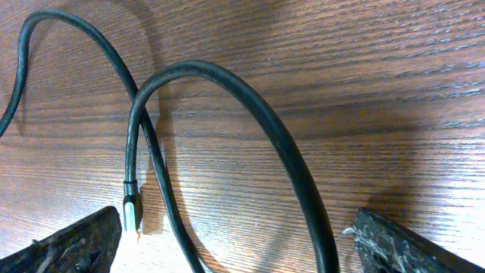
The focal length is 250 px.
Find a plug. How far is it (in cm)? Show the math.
Position in the image: (132, 201)
Edges: (132, 181), (132, 230)
Size in the image = 230 − 181 = 49 px
Real size ≈ 3.2 cm
Depth = focal length × real size / size in the image = 250 × 3.2 / 49 = 16.3 cm
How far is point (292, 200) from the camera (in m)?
0.110
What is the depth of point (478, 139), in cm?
7.9
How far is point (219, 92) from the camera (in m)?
0.120
